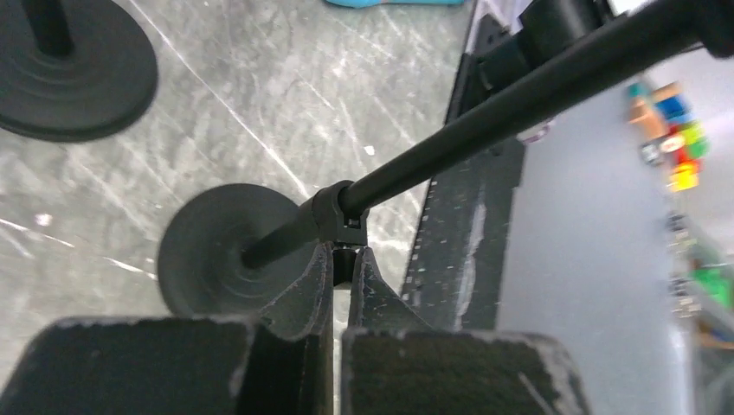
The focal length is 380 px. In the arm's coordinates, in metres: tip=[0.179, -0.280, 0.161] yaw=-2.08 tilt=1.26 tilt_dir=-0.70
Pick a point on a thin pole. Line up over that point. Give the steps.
Thin pole: pixel (47, 30)
Where the gripper would land: (258, 287)
Offset right in the image: about -0.141 m
Offset up in the image: about 0.127 m
Image right, in the arm's axes = (cos(yaw), sin(yaw)) = (cos(-2.08), sin(-2.08)) = (-0.487, -0.873)
Image up, in the arm's axes = (-sin(yaw), cos(yaw)) = (0.873, -0.487)
Move = offset right * image right + offset up * image up = -0.141 * (-0.487, -0.873) + 0.127 * (0.873, -0.487) = (0.180, 0.061) m
Goal = tip + move = (0.179, -0.280) + (0.180, 0.061) = (0.359, -0.219) m
Distance to move = sqrt(0.180^2 + 0.061^2) = 0.190 m
Lined up before moving (within 0.02 m)? 0.190 >= 0.02, so no
